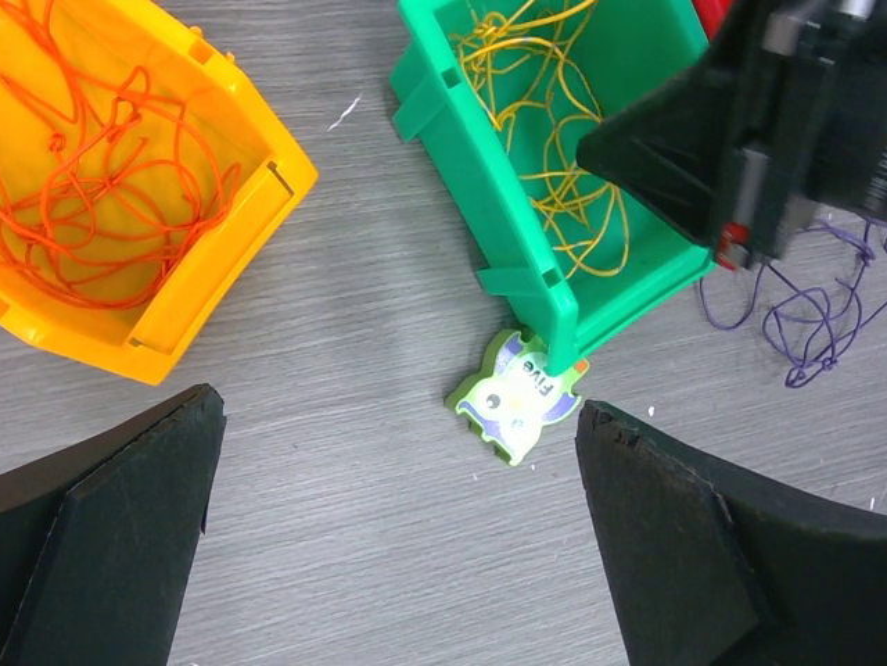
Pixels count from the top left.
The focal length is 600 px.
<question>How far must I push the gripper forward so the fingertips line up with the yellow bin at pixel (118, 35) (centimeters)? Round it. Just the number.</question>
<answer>15</answer>
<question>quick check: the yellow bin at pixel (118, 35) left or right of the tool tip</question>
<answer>left</answer>
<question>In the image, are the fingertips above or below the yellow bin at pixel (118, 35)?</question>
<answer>below</answer>
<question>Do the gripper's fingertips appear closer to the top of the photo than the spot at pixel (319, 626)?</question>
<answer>yes</answer>
